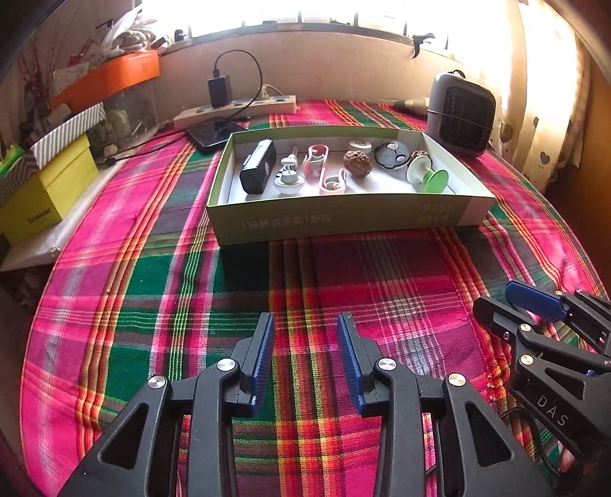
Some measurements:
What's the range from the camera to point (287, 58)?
About 42.0 centimetres.
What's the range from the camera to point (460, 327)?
About 12.3 centimetres.
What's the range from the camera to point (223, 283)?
About 14.6 centimetres.
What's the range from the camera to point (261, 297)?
About 14.0 centimetres.
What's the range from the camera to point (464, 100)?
About 22.9 centimetres.
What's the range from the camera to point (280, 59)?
About 42.0 centimetres.
